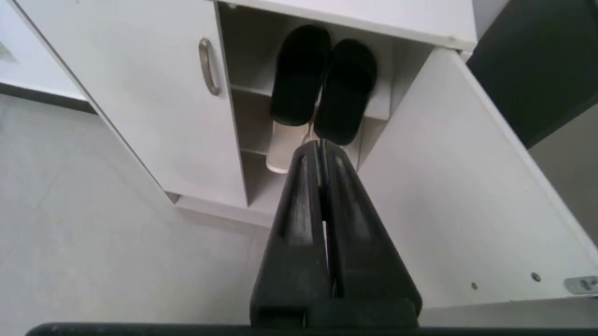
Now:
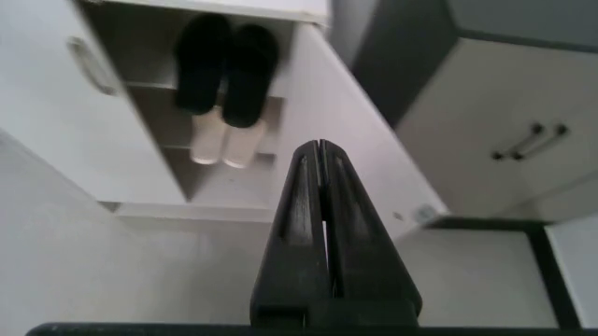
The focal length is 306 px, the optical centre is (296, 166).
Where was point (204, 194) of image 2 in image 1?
[265, 200]
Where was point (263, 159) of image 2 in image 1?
hidden
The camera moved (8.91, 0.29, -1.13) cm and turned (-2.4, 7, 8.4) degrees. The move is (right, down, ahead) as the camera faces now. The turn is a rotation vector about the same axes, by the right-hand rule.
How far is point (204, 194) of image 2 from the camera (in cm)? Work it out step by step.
Same point in image 1: (265, 200)
Lens distortion: small
Corrected for the turn = (265, 200) rotated by (2.4, -7, -8.4) degrees = (231, 195)
Parallax in x = 231 - 204 = 27 px
Pixels from centre = 231 - 296 = -65 px
Depth = (focal length * move right - pixels from centre * move ahead) / parallax = (306 * 8.91 - (-65) * (-1.13)) / 27 = (2726.46 - 73.45) / 27 = 2653.01 / 27 = 98.3 cm
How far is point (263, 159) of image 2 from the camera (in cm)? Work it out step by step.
Same point in image 1: hidden, so can't triangulate
Estimated depth ≈ 102.3 cm
